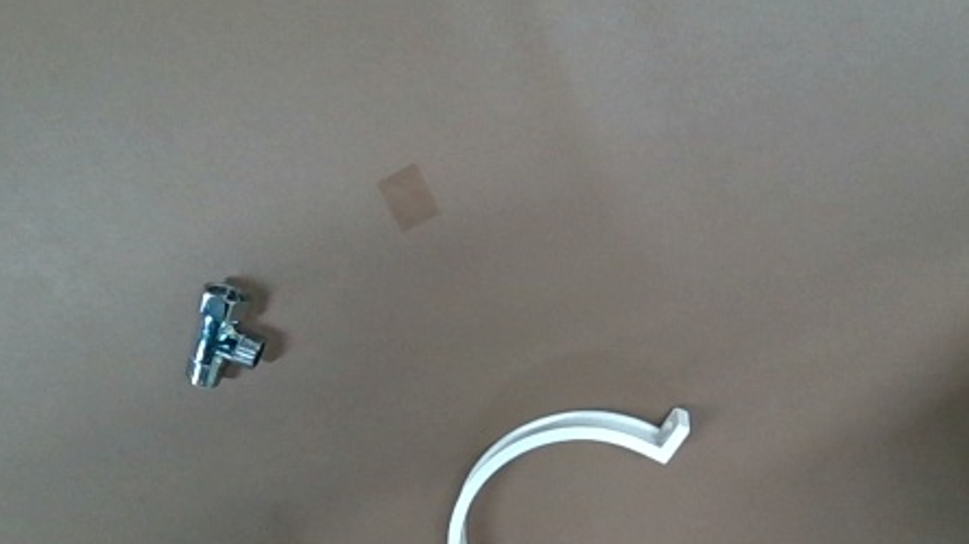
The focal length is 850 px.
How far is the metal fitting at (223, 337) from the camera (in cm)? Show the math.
True size ≈ 3.4 cm
Endpoints: (200, 334), (262, 343)
Size in pixels = √((262 - 200)² + (343 - 334)²) = 63 px
Depth = focal length · true size / size in pixels = 850 · 3.4 / 63 = 45.9 cm
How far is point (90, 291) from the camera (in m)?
0.473
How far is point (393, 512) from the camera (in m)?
0.509
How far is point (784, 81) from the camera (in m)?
0.423
